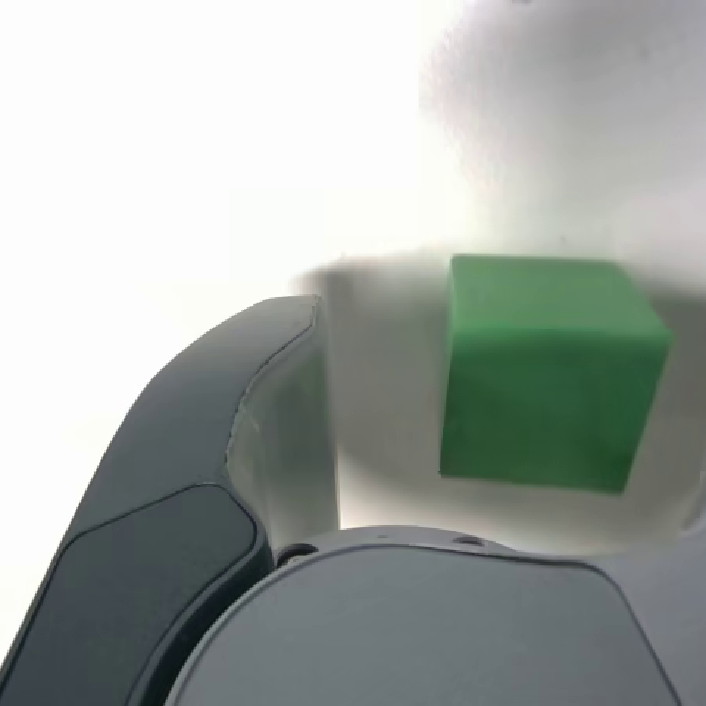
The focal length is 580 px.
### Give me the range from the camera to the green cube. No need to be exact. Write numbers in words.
Eleven centimetres

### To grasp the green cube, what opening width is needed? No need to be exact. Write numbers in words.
Four centimetres

